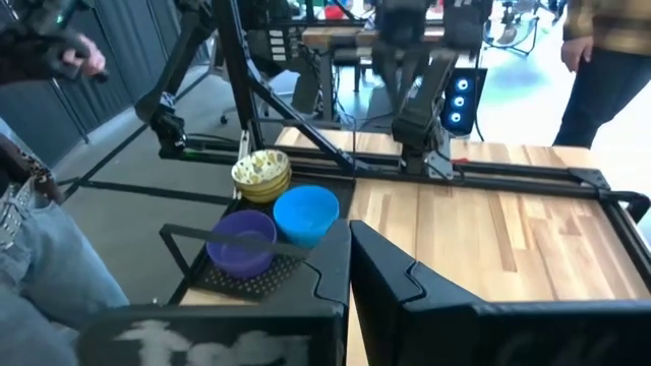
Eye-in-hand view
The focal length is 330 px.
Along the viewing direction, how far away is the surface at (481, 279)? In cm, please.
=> 54.2 centimeters
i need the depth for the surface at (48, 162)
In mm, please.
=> 2421 millimeters
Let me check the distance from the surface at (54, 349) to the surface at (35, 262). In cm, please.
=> 28.9 centimeters
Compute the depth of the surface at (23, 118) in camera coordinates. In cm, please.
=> 221.4 centimeters
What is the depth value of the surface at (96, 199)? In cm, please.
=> 212.6 centimeters
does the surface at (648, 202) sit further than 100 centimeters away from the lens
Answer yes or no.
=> no
